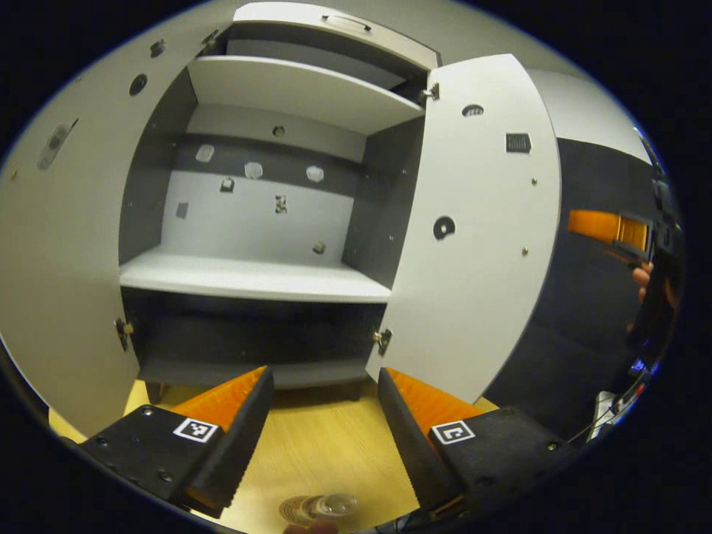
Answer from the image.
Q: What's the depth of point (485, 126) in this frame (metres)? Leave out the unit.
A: 0.254
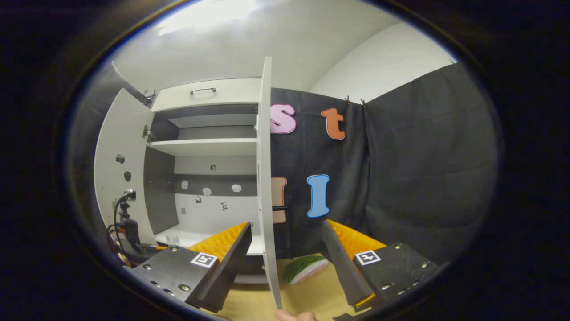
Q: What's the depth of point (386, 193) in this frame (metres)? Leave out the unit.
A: 0.744
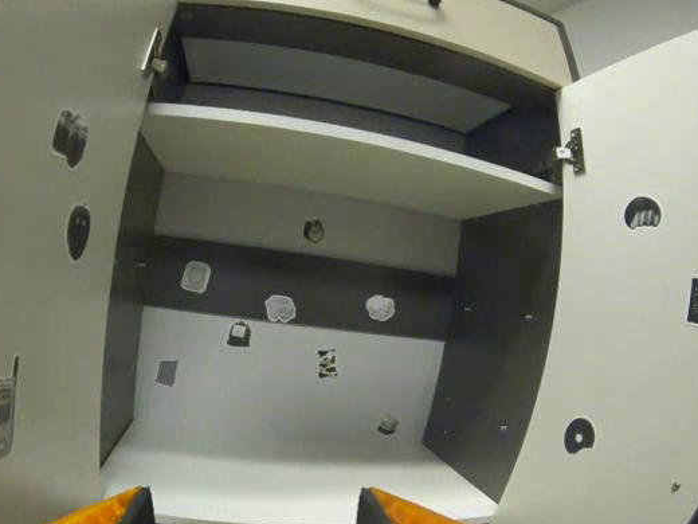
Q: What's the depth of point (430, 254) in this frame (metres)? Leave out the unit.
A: 0.673
